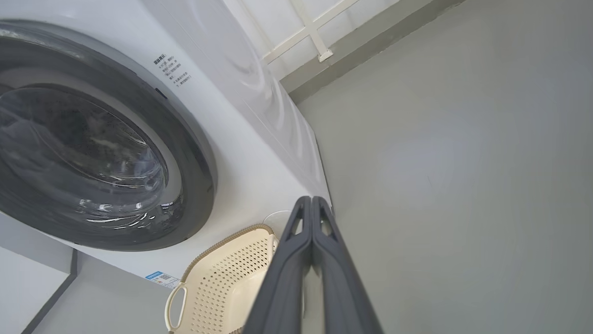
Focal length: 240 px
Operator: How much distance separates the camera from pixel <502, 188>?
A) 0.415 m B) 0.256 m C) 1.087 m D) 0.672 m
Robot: A) 0.415 m
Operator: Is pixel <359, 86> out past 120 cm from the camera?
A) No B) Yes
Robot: A) No
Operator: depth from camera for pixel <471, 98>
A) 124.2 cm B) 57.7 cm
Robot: B) 57.7 cm
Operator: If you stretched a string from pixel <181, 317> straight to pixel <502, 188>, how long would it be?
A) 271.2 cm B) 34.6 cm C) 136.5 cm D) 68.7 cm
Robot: D) 68.7 cm
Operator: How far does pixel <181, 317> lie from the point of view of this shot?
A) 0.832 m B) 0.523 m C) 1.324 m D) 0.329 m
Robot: B) 0.523 m
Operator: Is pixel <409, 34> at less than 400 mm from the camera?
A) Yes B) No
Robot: B) No
